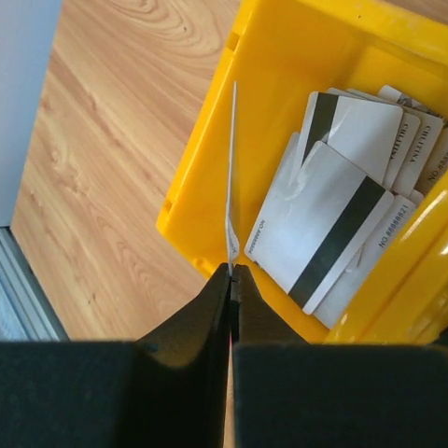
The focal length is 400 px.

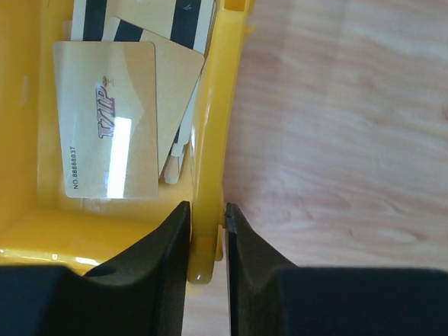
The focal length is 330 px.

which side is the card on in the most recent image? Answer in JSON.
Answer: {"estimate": "left"}
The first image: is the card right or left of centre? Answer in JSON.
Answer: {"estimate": "right"}
